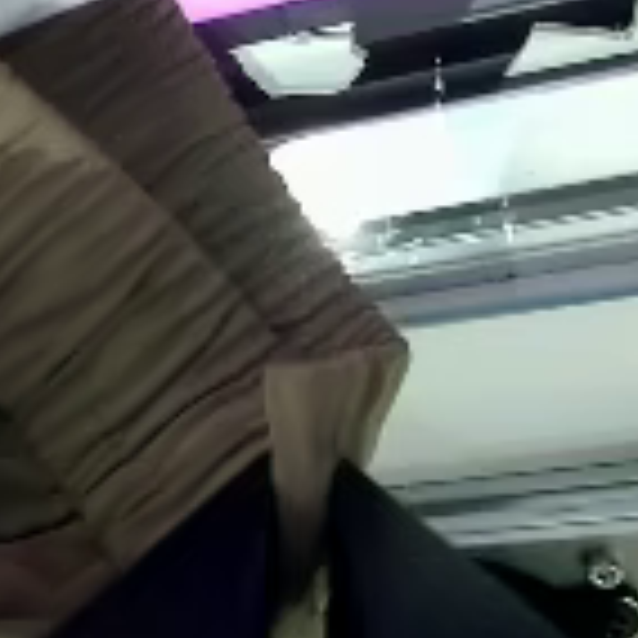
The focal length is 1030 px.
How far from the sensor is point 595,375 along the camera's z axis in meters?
0.29

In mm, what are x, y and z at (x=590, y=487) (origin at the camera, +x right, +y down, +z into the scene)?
(83, 52, 318)

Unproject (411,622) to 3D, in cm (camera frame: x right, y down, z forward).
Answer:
(1.0, 3.2, 10.8)

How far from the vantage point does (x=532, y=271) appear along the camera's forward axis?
279 mm

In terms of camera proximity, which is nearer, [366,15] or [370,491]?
[370,491]

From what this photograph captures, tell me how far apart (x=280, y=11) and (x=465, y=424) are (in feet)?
0.44

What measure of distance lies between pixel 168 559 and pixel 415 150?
0.16 meters

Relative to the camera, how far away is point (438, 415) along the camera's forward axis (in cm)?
30.9

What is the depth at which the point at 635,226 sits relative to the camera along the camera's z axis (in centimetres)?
26.9

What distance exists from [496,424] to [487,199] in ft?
0.24

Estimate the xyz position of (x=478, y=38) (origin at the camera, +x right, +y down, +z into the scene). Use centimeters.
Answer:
(3.8, -6.6, 24.6)

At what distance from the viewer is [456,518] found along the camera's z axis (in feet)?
1.09

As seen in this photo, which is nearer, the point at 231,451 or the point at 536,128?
the point at 231,451

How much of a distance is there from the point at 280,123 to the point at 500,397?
104 mm

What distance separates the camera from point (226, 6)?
0.25 meters

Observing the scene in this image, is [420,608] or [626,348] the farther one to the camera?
[626,348]

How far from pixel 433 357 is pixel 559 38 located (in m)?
0.10

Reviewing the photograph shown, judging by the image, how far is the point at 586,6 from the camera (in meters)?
0.24

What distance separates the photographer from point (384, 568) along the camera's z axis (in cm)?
12.1

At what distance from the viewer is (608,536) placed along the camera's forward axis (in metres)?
0.33

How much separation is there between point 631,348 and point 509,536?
8.0 centimetres
